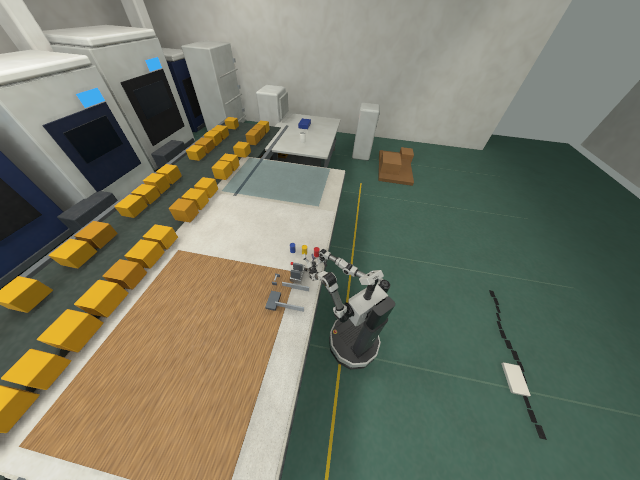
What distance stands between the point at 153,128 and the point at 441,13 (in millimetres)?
6569

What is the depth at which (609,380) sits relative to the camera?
2.57 meters

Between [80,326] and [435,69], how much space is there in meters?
7.65

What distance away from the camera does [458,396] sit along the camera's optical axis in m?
2.40

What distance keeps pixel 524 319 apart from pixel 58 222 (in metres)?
6.92

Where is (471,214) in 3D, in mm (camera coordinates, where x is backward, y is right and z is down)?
(-4493, 3032, -510)

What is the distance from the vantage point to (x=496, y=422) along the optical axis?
226.3 cm

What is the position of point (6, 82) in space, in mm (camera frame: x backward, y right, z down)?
(-2590, -3617, -1817)

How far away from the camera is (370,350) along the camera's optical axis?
2.43 m

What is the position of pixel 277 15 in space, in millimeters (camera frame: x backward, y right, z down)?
(-5264, -997, -5264)

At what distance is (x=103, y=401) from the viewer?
5.236ft

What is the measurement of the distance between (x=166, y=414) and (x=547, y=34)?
8616mm

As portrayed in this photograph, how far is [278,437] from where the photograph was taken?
1.52 meters

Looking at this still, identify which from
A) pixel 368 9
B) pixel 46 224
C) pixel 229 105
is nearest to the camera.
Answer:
pixel 46 224

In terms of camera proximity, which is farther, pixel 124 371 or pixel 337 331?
pixel 337 331

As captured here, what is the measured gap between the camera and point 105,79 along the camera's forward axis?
12.331ft

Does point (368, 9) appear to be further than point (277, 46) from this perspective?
No

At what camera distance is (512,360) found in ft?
8.75

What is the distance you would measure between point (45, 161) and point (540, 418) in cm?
681.2

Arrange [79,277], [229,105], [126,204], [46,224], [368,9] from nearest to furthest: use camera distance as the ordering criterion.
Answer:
[79,277]
[126,204]
[46,224]
[368,9]
[229,105]

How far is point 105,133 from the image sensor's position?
366.7cm

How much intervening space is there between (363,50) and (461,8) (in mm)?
2048

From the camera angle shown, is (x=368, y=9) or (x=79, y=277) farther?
(x=368, y=9)
